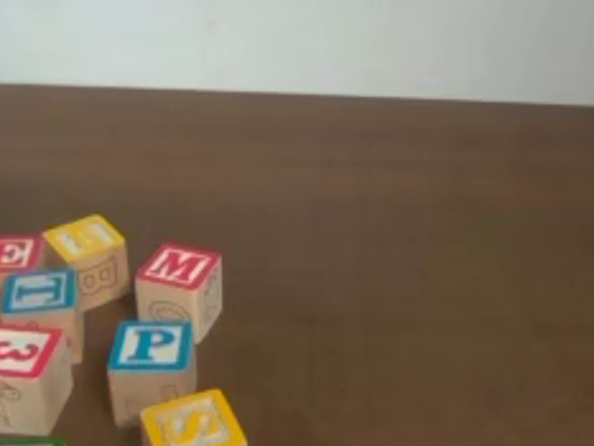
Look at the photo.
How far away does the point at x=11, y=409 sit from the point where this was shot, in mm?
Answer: 322
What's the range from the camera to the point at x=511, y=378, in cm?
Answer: 36.4
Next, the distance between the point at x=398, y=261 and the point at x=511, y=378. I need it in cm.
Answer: 9.9
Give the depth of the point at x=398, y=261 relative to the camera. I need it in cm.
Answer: 44.0
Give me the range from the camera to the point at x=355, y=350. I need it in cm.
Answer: 37.9
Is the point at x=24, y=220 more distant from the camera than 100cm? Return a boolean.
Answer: false
